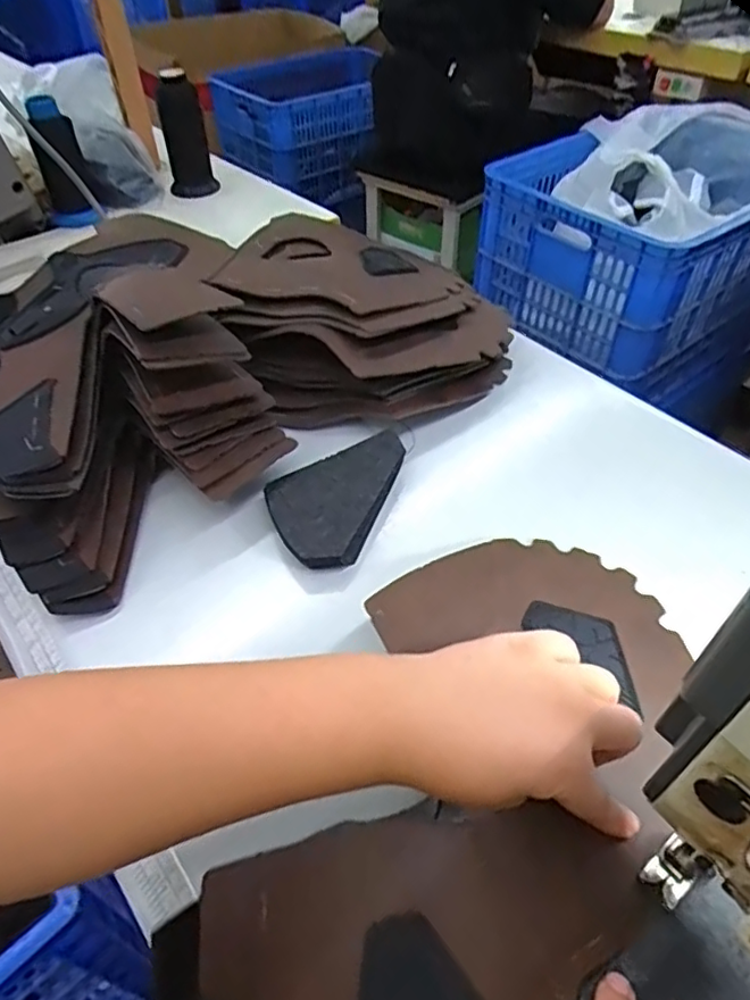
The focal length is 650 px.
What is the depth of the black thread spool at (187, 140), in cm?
77.9
